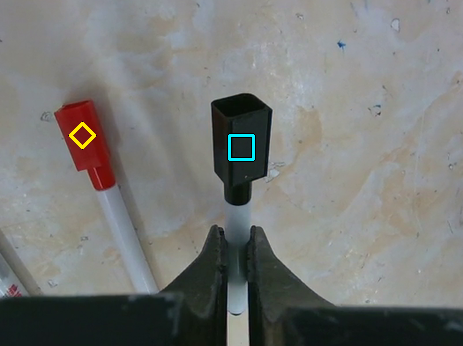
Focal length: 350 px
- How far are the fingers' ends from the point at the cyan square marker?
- 67mm
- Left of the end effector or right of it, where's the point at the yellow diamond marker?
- Left
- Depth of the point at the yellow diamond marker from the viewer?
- 125mm
